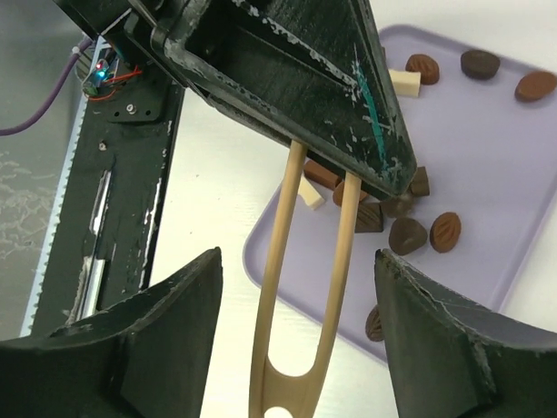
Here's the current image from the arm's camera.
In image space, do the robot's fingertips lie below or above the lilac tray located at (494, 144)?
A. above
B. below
B
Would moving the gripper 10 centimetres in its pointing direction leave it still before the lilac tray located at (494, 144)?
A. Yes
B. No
A
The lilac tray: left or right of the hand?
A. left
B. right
B
